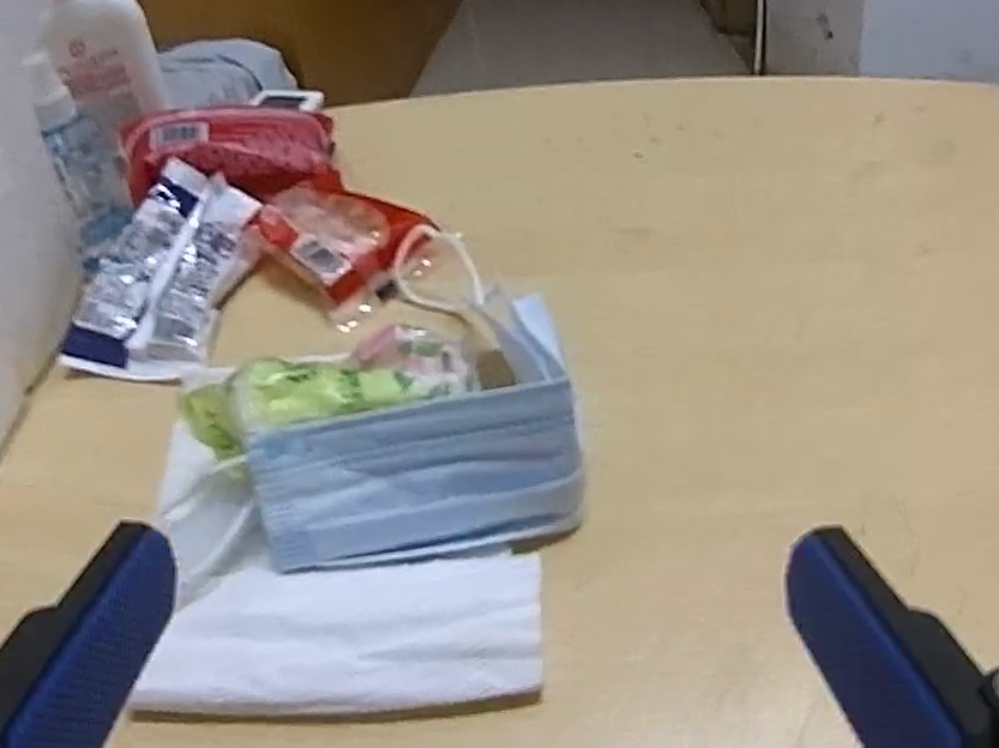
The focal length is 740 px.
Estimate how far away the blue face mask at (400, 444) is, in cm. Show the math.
Physical size ~ 9.1 cm
Endpoints: (250, 478), (575, 406)
Size in the image = sqrt((575 - 250)**2 + (478 - 406)**2) = 333 px
Depth = focal length * physical size / size in the image = 740 * 9.1 / 333 = 20.2 cm
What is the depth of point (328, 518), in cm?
19.5
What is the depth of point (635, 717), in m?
0.158
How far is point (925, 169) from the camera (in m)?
0.339
